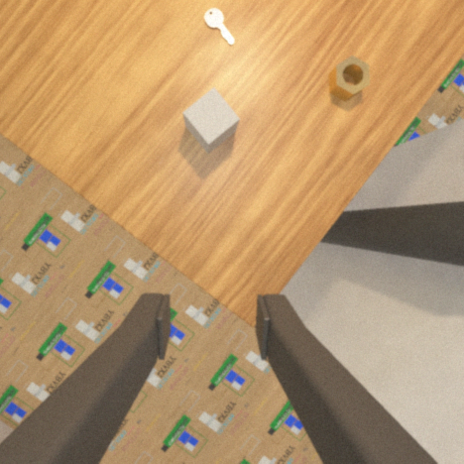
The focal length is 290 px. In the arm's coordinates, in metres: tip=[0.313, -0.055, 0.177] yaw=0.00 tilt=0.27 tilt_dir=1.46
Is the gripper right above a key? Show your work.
Key: at (217, 23)
Spot straight below the gripper: (207, 251)
Gap right in the image ≈ 0.007 m
Gap up in the image ≈ 0.269 m
Image right, in the arm's axes = (cos(yaw), sin(yaw)) = (cos(0.00), sin(0.00)) = (1.000, 0.000)
Image up, in the arm's axes = (-sin(yaw), cos(yaw)) = (0.000, 1.000)
Move = gap right * image right + gap up * image up = 0.007 * (1.000, 0.000) + 0.269 * (0.000, 1.000) = (0.007, 0.269) m
Target = tip + move = (0.313, -0.055) + (0.007, 0.269) = (0.320, 0.214) m
Distance to move = sqrt(0.007^2 + 0.269^2) = 0.269 m
Lined up (within 0.02 m)? 0.269 >= 0.02, so no
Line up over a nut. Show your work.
Nut: at (356, 73)
Spot straight below the gripper: (207, 251)
Gap right in the image ≈ 0.172 m
Gap up in the image ≈ 0.212 m
Image right, in the arm's axes = (cos(yaw), sin(yaw)) = (cos(0.00), sin(0.00)) = (1.000, 0.000)
Image up, in the arm's axes = (-sin(yaw), cos(yaw)) = (0.000, 1.000)
Move = gap right * image right + gap up * image up = 0.172 * (1.000, 0.000) + 0.212 * (0.000, 1.000) = (0.172, 0.212) m
Target = tip + move = (0.313, -0.055) + (0.172, 0.212) = (0.485, 0.157) m
Distance to move = sqrt(0.172^2 + 0.212^2) = 0.273 m
Already lined up (within 0.02 m)? 0.273 >= 0.02, so no
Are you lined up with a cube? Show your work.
Cube: at (210, 120)
Spot straight below the gripper: (207, 251)
Gap right in the image ≈ 0.000 m
Gap up in the image ≈ 0.141 m
Image right, in the arm's axes = (cos(yaw), sin(yaw)) = (cos(0.00), sin(0.00)) = (1.000, 0.000)
Image up, in the arm's axes = (-sin(yaw), cos(yaw)) = (0.000, 1.000)
Move = gap right * image right + gap up * image up = 0.000 * (1.000, 0.000) + 0.141 * (0.000, 1.000) = (0.000, 0.141) m
Target = tip + move = (0.313, -0.055) + (0.000, 0.141) = (0.313, 0.086) m
Distance to move = sqrt(0.000^2 + 0.141^2) = 0.141 m
Lined up (within 0.02 m)? 0.141 >= 0.02, so no
